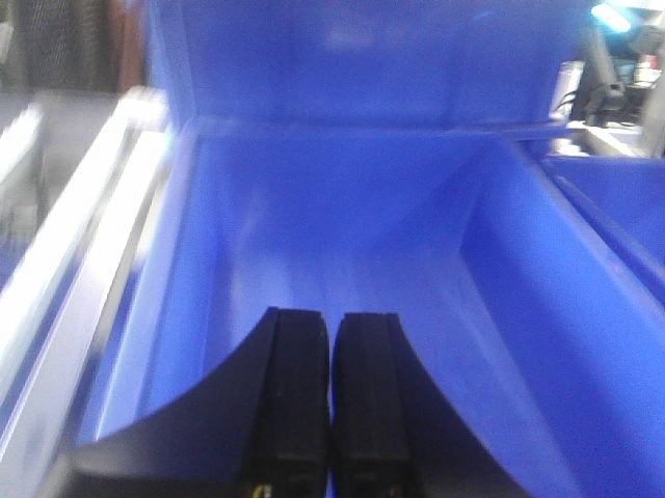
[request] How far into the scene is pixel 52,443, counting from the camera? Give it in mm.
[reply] Roughly 403 millimetres
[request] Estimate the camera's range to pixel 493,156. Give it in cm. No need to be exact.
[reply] Roughly 57 centimetres
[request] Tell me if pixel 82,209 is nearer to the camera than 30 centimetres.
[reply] Nope
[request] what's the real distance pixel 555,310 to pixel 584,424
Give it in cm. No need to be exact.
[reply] Roughly 9 centimetres
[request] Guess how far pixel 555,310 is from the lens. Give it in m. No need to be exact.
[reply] Roughly 0.45 metres
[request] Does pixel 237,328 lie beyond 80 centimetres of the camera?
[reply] Nope
